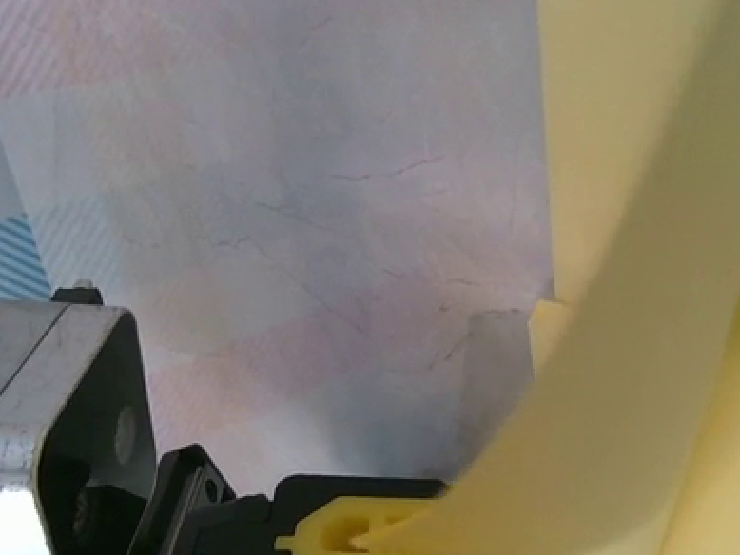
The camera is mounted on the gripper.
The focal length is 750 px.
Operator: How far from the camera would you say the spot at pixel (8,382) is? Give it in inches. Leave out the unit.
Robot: 4
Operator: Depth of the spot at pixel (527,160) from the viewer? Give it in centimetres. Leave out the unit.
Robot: 13
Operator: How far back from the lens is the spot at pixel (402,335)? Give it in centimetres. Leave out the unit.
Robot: 19
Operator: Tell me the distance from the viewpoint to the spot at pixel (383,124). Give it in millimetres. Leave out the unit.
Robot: 165
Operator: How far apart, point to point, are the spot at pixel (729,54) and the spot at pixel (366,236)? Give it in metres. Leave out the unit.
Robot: 0.10
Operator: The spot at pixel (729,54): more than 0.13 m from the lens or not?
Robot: No
